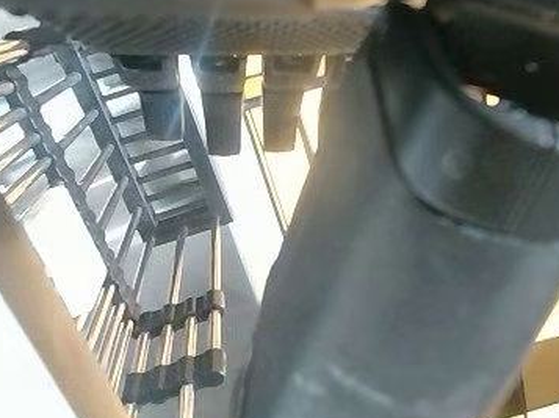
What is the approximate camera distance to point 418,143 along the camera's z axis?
50 millimetres

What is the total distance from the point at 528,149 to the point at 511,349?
0.026 m

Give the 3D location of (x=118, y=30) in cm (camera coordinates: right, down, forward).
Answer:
(-2.5, -2.8, 7.2)

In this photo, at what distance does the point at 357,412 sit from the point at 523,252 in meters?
0.031

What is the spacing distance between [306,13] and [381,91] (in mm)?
18

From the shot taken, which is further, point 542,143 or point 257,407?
point 257,407

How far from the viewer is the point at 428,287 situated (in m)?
0.055

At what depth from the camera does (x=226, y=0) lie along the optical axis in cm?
6.0

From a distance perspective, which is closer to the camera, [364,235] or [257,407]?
[364,235]

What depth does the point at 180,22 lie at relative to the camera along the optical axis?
6.8 cm

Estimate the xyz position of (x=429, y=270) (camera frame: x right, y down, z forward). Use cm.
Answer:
(1.7, 0.7, 5.4)

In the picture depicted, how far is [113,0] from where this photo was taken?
0.062m

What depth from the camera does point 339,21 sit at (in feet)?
0.210

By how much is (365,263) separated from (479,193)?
0.015 metres

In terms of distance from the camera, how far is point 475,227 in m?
0.051

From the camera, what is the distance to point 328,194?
60 mm

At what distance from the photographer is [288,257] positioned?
0.068 m

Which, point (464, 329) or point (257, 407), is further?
point (257, 407)

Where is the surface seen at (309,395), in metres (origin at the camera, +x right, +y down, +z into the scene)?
(0.004, 0.026, 0.068)
